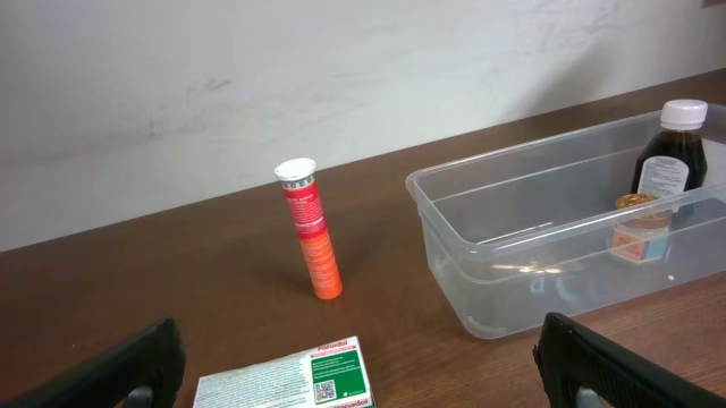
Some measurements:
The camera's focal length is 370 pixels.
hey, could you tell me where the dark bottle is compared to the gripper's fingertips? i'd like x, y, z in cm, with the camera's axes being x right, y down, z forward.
(29.3, -7.1, 25.0)
